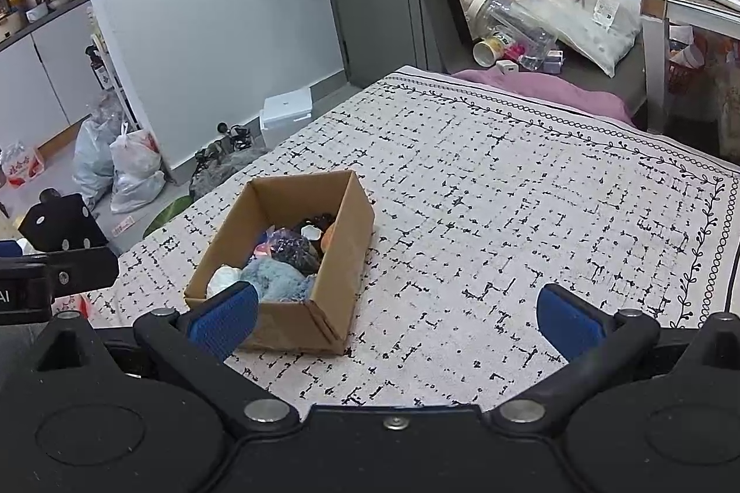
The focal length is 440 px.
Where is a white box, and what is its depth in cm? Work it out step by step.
Pixel: (284, 113)
Endpoints: (260, 125), (311, 111)
Apparent size = √((311 - 260)² + (125 - 111)²) = 53 px
True size ≈ 19.6 cm
Depth = focal length × true size / apparent size = 440 × 19.6 / 53 = 162.7 cm
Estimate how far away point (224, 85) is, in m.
1.567
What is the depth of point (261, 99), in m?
1.711
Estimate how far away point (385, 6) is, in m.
1.585
